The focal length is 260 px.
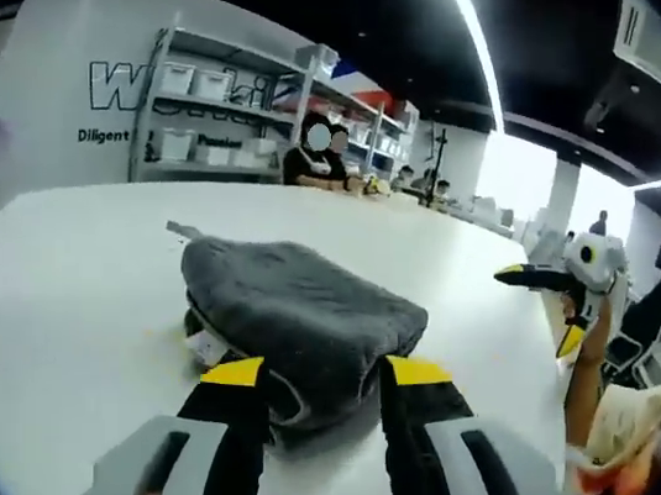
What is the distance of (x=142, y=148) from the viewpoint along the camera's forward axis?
4.648 ft

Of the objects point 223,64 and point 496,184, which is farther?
point 496,184

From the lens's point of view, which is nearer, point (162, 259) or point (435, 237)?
point (162, 259)

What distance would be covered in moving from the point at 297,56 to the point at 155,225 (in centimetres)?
298.6

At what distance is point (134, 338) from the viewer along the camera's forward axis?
0.168 m

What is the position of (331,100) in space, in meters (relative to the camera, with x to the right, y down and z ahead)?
(0.029, -2.032, 3.229)

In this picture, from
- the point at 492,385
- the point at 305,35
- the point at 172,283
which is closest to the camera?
the point at 492,385

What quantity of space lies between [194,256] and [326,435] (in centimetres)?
16.0

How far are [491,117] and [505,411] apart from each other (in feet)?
19.211

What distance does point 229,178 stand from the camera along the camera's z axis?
2631 mm

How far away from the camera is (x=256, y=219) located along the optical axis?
0.583 meters

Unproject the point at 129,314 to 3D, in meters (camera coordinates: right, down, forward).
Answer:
(-0.192, 0.065, 0.191)

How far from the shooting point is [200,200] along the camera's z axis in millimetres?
637

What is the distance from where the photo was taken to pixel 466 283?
19.83 inches

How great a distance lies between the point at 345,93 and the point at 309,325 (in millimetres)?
3259

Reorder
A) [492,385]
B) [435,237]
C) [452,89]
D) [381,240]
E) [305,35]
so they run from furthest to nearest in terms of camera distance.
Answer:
[452,89] > [305,35] > [435,237] > [381,240] > [492,385]

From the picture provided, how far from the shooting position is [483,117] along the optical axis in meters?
4.368

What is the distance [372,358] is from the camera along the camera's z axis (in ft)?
0.411

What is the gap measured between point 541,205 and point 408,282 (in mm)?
5425

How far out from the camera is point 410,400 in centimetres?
7.6

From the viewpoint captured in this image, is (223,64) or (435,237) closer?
(435,237)

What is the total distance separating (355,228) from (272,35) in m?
2.983

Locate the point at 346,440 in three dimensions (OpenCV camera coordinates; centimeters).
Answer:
(1.2, 13.1, 14.3)
